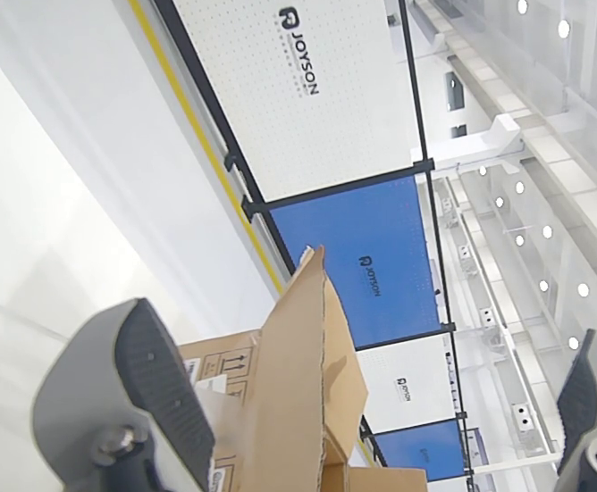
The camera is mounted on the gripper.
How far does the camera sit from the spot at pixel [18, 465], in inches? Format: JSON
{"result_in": 12.9}
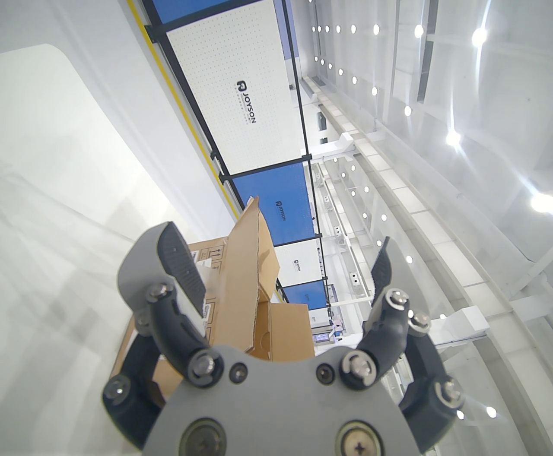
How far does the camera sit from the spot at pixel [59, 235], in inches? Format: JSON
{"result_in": 10.1}
